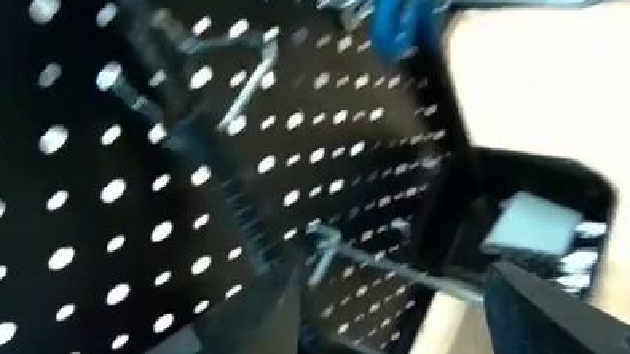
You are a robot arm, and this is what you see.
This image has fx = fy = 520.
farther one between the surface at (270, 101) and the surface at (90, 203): the surface at (270, 101)
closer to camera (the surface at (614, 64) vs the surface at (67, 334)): the surface at (67, 334)
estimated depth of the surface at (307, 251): 260 millimeters
